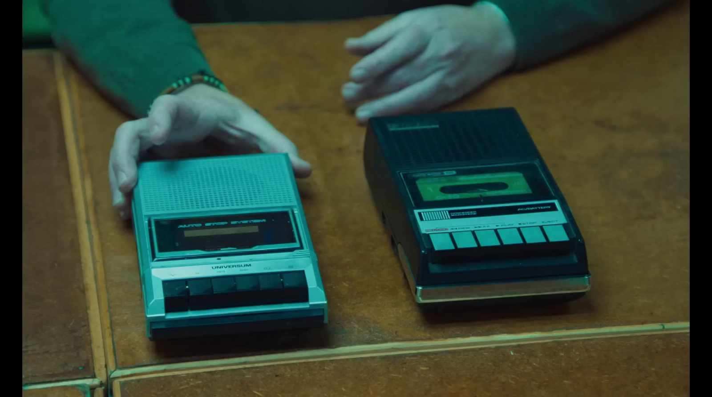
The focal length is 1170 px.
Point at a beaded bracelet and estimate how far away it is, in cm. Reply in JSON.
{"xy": [190, 82], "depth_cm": 107.5}
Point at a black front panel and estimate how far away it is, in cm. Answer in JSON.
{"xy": [236, 324], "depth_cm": 83.4}
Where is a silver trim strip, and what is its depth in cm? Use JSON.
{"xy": [491, 288], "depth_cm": 87.2}
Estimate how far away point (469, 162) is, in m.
0.96
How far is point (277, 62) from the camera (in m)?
1.19
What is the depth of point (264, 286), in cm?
83.7
